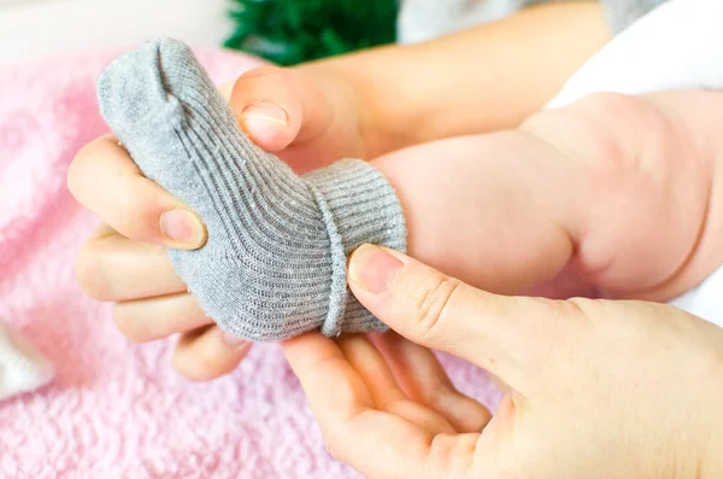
Input: Need to know how long the sock cuff at pixel [353, 228] is before moving on. Answer in centimeters. Use a full sentence.
Output: The estimated length of the sock cuff at pixel [353, 228] is 4.9 cm.
Input: Not the length, the width: how wide is the grey sock at pixel [248, 203] in centimeters? Use a full sentence.
Output: A gripper closing on the grey sock at pixel [248, 203] needs an opening of about 5.6 cm.
